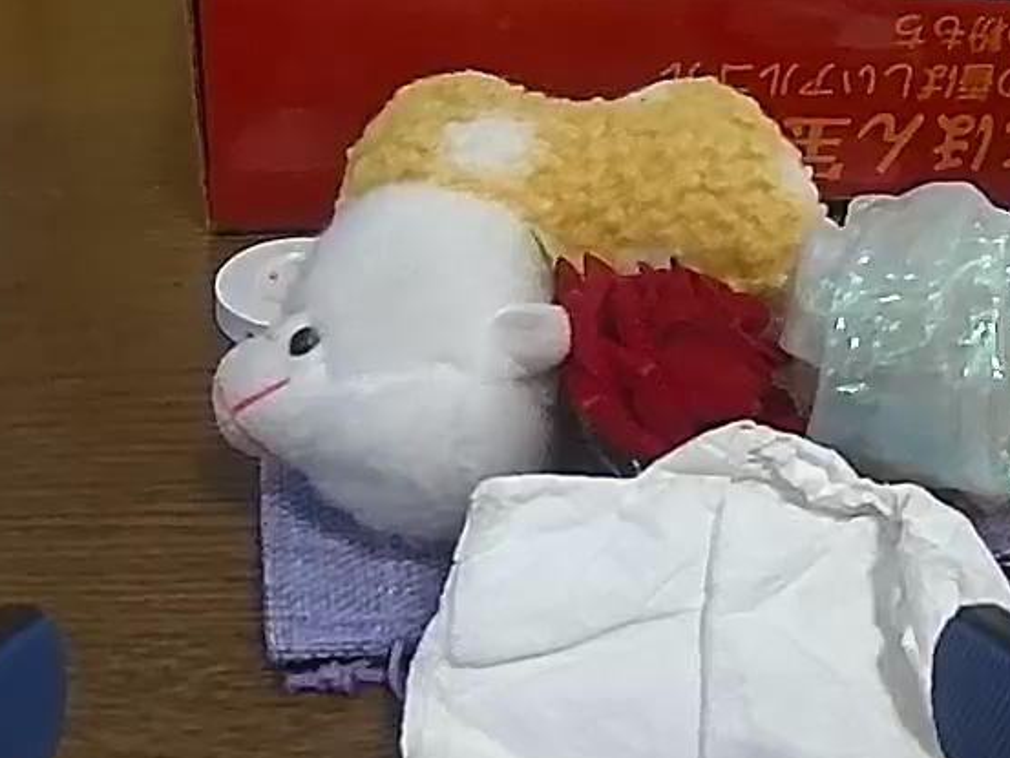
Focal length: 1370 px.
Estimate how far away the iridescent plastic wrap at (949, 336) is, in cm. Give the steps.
True span ≈ 5.4 cm
Endpoints: (936, 490), (963, 184)
Span in pixels = √((963 - 936)² + (490 - 184)²) = 307 px
Depth = focal length · true span / span in pixels = 1370 · 5.4 / 307 = 24.1 cm
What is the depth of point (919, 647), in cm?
20.4
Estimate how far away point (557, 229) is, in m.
0.27
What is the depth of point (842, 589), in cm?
21.3
